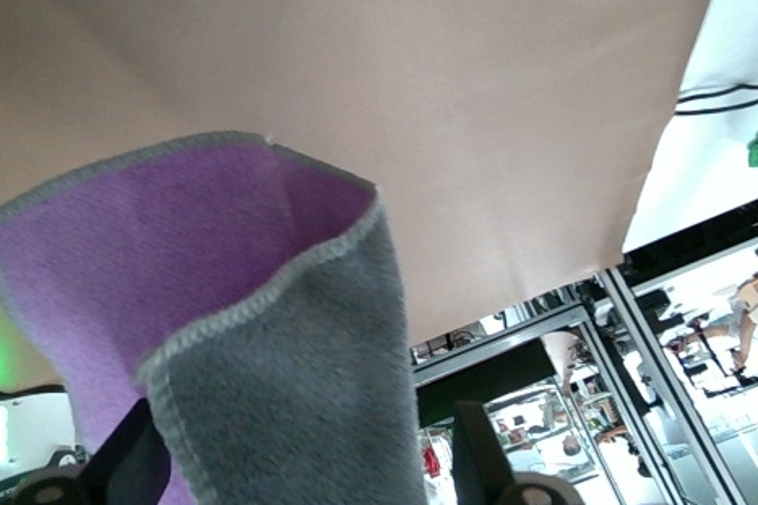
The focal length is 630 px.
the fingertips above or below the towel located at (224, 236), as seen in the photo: below
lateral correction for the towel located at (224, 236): left
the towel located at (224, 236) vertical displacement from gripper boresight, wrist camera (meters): up by 0.052
